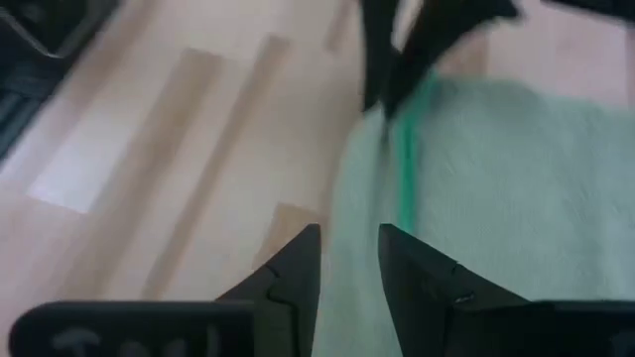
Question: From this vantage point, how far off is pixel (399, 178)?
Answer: Approximately 6.7 inches.

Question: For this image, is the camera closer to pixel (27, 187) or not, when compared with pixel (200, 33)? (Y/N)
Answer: Y.

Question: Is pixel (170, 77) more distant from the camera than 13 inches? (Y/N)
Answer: N.

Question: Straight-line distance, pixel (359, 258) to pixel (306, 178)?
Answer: Approximately 1.9 inches.

